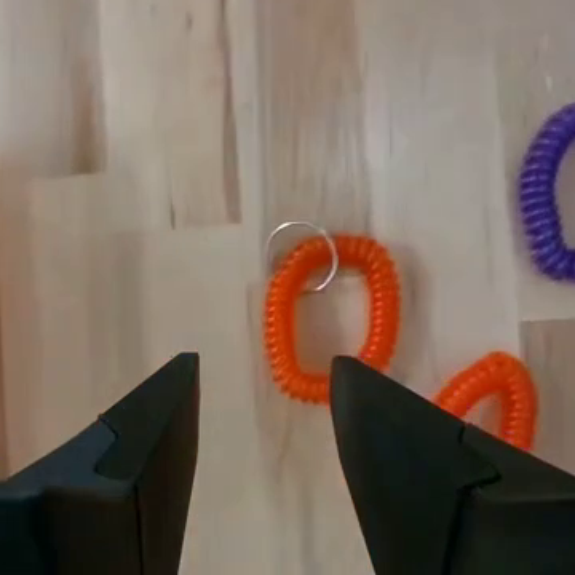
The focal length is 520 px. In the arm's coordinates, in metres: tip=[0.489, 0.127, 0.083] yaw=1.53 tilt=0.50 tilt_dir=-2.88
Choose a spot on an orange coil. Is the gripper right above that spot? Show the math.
Orange coil: pixel (331, 317)
Where the gripper would land: (288, 374)
Gap right in the picture ≈ 0.014 m
Gap up in the picture ≈ 0.019 m
Picture right, in the arm's axes = (cos(yaw), sin(yaw)) = (cos(1.53), sin(1.53)) = (0.041, 0.999)
Picture up, in the arm's axes = (-sin(yaw), cos(yaw)) = (-0.999, 0.041)
Move = gap right × picture right + gap up × picture up = 0.014 × (0.041, 0.999) + 0.019 × (-0.999, 0.041) = (-0.018, 0.015) m
Goal = tip + move = (0.489, 0.127) + (-0.018, 0.015) = (0.471, 0.142) m
Length of the move = √((-0.018)² + 0.015²) = 0.023 m
Lined up (within 0.02 m)? 0.023 ≥ 0.02, so no
